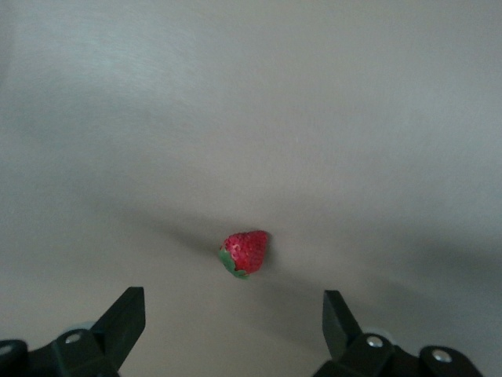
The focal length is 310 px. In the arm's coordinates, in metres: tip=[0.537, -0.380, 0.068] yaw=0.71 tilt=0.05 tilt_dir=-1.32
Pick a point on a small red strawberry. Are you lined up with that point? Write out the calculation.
Small red strawberry: pixel (243, 250)
Spot straight below the gripper: (239, 274)
Error right in the image ≈ 0.003 m
Error up in the image ≈ 0.016 m
Image right, in the arm's axes = (cos(yaw), sin(yaw)) = (cos(0.71), sin(0.71)) = (0.758, 0.652)
Image up, in the arm's axes = (-sin(yaw), cos(yaw)) = (-0.652, 0.758)
Move = error right · image right + error up · image up = 0.003 · (0.758, 0.652) + 0.016 · (-0.652, 0.758) = (-0.008, 0.014) m
Goal = tip + move = (0.537, -0.380) + (-0.008, 0.014) = (0.529, -0.366) m
Length of the move = √((-0.008)² + 0.014²) = 0.016 m
Lined up (within 0.02 m)? 0.016 < 0.02, so yes
